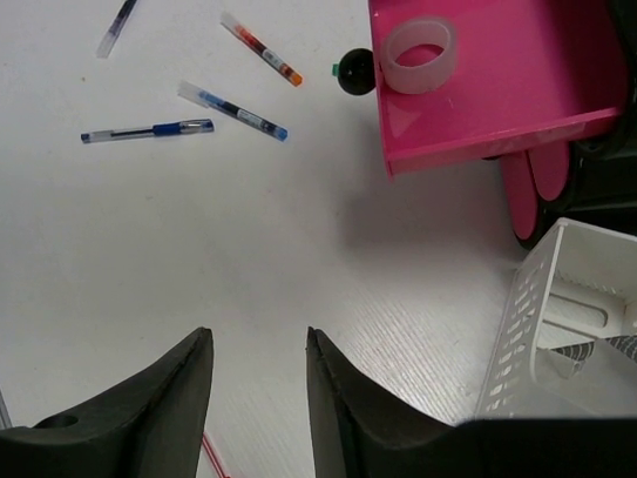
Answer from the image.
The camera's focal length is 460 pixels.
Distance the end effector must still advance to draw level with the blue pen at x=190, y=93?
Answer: ~401 millimeters
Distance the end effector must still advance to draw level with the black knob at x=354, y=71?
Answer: ~234 millimeters
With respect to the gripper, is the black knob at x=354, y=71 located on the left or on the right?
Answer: Right
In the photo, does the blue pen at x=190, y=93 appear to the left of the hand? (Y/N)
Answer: Y
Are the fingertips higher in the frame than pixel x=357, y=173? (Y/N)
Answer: N
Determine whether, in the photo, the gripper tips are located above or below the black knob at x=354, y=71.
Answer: Below
